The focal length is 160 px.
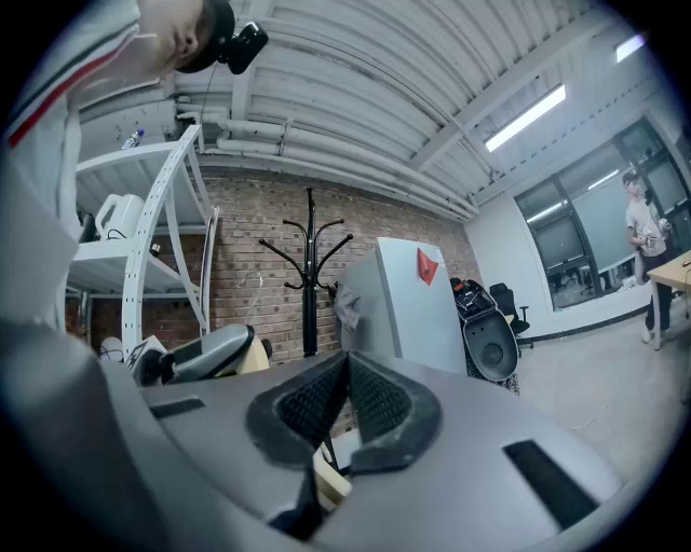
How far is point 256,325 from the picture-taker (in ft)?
2.992

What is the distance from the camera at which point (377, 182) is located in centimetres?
163.7

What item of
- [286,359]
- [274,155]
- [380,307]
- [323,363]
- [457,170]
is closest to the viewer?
[323,363]

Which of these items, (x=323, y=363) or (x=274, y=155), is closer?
(x=323, y=363)

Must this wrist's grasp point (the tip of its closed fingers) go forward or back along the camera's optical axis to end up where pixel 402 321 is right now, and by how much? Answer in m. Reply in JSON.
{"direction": "forward", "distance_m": 0.518}

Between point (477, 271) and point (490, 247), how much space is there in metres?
0.511

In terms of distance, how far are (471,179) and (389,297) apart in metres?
2.927

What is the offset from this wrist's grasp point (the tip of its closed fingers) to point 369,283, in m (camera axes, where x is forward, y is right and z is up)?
(0.673, 0.118, -0.008)

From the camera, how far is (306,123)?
120.8cm

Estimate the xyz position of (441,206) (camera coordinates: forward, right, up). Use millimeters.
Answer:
(2260, 1478, 1006)

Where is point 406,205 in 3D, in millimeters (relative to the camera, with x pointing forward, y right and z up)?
(2086, 821, 898)

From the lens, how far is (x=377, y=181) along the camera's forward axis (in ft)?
5.362

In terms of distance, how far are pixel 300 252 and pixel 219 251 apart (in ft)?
1.865

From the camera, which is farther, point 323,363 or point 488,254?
point 488,254

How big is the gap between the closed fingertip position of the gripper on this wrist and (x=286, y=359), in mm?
1039

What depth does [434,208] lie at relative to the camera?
230.7 centimetres

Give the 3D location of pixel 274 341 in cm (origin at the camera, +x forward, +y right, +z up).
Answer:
(93.1, -45.3, -44.6)

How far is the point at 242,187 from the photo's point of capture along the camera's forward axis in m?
1.125

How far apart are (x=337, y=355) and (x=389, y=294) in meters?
0.581

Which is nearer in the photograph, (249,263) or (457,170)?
(249,263)

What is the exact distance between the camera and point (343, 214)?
1.507 m

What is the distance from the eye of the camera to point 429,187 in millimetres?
1844

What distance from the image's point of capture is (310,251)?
2.154 ft

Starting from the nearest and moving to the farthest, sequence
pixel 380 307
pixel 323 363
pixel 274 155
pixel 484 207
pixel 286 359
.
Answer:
pixel 323 363
pixel 380 307
pixel 286 359
pixel 274 155
pixel 484 207

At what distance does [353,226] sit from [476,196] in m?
2.802

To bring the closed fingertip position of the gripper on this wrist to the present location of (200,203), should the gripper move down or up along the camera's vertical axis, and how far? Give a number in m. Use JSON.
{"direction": "up", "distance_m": 0.470}

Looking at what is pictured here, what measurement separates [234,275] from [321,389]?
111.6cm
